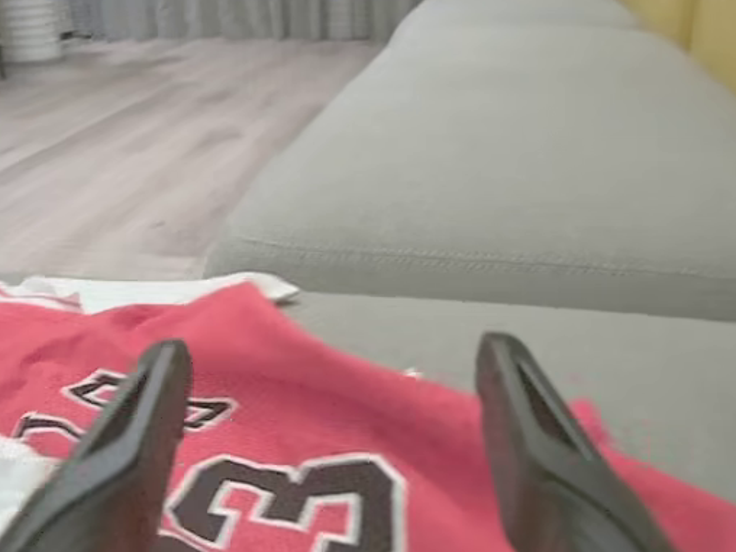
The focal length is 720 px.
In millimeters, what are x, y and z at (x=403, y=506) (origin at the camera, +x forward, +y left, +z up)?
(223, -11, -73)

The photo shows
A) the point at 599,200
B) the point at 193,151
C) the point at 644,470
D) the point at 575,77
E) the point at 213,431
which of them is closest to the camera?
the point at 644,470

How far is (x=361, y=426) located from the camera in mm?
246

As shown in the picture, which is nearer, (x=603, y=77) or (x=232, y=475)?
(x=232, y=475)

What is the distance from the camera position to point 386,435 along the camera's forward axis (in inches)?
9.44

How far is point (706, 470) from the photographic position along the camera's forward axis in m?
0.270

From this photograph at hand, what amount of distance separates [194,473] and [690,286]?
422mm

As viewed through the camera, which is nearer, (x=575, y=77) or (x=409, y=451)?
(x=409, y=451)

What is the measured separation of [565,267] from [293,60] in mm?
2756

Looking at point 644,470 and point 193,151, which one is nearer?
point 644,470

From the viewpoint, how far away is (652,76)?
3.322 ft

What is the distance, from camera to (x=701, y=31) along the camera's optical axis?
1373 millimetres

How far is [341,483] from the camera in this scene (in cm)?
23.9

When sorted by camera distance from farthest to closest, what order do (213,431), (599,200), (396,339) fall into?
(599,200) → (396,339) → (213,431)

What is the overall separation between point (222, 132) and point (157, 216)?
0.657 metres

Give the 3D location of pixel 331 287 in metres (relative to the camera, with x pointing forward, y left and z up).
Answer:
(0.576, 0.030, -0.010)

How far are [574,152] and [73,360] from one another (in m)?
0.510

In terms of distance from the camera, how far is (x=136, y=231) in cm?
144.1

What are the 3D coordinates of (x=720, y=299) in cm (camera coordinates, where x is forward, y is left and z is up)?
(54.2, -26.0, -1.8)

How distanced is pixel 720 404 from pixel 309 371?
0.182 m

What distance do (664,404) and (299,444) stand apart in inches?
6.31

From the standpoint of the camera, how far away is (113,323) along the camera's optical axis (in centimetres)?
32.8

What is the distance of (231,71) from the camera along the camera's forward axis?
2896mm
